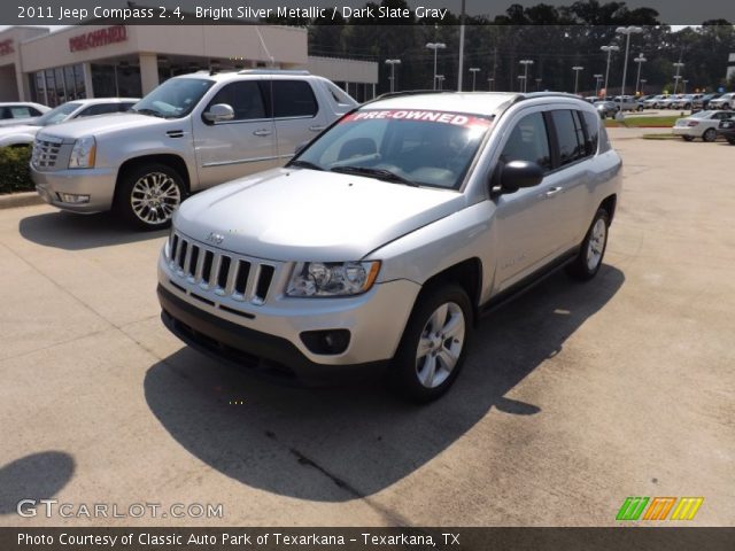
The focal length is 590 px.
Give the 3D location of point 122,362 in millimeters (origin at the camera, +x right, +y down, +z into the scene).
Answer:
(-1685, 596, 4027)

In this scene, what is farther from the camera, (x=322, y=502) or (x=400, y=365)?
(x=400, y=365)

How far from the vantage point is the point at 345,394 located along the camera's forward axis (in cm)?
368

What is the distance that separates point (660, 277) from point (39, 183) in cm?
734

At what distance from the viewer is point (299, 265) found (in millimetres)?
2973

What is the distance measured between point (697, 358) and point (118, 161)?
632cm

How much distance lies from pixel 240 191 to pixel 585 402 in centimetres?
260

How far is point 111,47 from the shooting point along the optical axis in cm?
2797

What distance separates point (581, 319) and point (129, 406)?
364cm

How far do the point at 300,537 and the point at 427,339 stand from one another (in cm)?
134

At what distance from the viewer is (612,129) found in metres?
36.2

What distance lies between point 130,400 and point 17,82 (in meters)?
44.4

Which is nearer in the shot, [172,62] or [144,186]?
[144,186]

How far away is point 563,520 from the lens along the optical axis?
269 cm

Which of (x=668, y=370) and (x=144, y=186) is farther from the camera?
(x=144, y=186)

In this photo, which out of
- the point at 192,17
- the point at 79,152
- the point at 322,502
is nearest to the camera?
the point at 322,502

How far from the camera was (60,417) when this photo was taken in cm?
336

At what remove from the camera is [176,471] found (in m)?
2.94

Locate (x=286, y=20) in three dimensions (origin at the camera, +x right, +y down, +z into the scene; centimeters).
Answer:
(-851, -2685, 6159)

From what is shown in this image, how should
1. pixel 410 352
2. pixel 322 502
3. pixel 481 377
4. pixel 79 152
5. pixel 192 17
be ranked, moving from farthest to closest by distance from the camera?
pixel 192 17 → pixel 79 152 → pixel 481 377 → pixel 410 352 → pixel 322 502

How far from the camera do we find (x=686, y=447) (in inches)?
128

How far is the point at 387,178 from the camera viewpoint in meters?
3.90

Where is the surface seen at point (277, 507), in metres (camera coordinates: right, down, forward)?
(-0.42, 1.07, 2.71)
